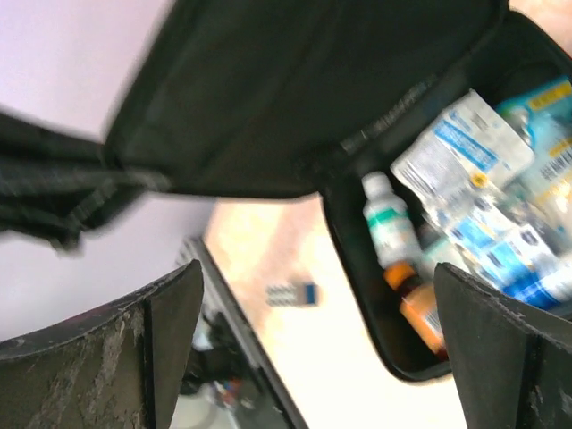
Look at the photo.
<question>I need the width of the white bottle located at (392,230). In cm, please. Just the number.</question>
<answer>4.1</answer>
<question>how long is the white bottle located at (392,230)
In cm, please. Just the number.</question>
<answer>9.5</answer>
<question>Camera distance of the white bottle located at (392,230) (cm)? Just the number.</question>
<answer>38.5</answer>
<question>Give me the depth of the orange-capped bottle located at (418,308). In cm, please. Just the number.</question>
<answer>35.2</answer>
